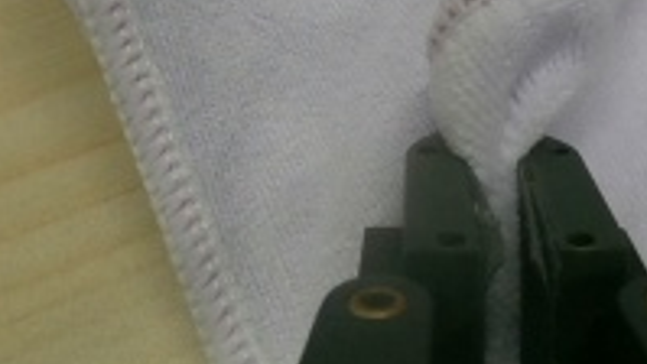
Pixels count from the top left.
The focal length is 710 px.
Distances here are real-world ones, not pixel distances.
Straight-line distance, the spot at x=450, y=297 to the spot at x=8, y=4? A rough figure will do. Say it as you would aloud. Ten centimetres
Is the spot at x=8, y=4 further away from the camera than the spot at x=294, y=30? Yes or no? Yes
Range to the spot at x=89, y=164? A rough figure will do. Say it as you would aloud. Twelve centimetres
